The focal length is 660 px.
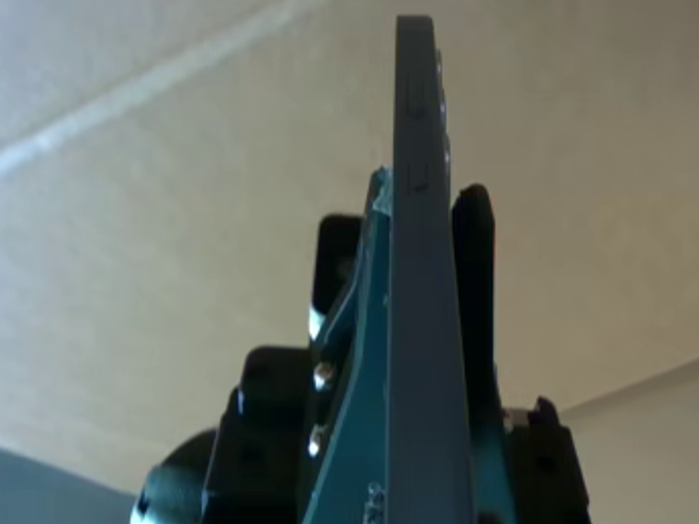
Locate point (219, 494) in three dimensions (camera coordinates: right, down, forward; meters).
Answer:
(-0.033, 0.060, 0.174)

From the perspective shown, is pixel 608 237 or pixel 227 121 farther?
pixel 608 237

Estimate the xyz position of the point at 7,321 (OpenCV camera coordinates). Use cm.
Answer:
(-25.5, 4.6, 54.5)

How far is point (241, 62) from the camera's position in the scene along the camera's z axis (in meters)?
0.404

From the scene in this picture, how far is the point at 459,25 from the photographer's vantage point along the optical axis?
401mm

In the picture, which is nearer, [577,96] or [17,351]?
[577,96]

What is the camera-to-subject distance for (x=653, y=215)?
551 millimetres

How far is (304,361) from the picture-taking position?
0.644 ft

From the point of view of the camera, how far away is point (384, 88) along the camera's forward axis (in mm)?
428

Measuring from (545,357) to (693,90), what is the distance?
0.343m

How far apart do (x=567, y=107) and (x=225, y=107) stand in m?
0.229

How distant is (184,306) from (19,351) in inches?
5.36

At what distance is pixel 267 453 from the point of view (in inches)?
7.16

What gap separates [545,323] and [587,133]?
0.240 metres

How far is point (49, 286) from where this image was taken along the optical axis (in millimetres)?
524

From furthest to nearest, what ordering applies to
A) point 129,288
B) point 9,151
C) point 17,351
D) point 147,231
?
point 17,351
point 129,288
point 147,231
point 9,151

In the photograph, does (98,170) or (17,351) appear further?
(17,351)

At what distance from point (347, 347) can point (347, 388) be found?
0.031 m

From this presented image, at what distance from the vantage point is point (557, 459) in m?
0.183

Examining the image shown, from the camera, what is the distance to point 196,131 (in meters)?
0.437

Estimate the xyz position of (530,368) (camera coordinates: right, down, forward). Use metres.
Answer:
(0.203, 0.119, 0.716)

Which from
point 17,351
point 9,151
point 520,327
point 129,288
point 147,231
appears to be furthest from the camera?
point 520,327

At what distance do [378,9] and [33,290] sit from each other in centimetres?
32.4
